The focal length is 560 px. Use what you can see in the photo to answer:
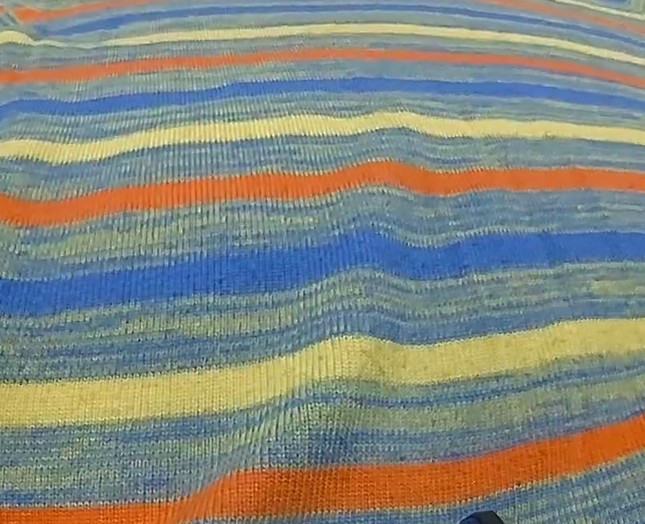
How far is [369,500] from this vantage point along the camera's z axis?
100 mm

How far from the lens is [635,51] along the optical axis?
0.279m

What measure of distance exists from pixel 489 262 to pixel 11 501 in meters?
0.127

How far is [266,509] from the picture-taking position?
0.311 feet

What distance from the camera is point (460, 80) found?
0.214 metres

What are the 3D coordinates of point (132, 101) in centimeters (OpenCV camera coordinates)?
(-6.2, -5.7, 18.1)

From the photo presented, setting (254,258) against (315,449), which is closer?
(315,449)

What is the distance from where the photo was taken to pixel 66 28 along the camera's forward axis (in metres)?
0.225

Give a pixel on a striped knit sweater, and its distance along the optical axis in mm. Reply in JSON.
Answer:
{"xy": [360, 262], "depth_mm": 139}

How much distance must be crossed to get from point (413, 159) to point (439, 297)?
5.4 cm

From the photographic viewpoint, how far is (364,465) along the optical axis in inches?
4.11

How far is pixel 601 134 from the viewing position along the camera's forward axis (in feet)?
0.652

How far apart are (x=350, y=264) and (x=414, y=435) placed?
0.150 ft

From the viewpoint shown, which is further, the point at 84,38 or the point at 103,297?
the point at 84,38

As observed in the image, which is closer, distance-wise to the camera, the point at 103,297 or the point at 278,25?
the point at 103,297

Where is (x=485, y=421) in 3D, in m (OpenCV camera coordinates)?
(0.036, 0.033, 0.115)

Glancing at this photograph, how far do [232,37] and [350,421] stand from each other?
174mm

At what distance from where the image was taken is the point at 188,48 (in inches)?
8.35
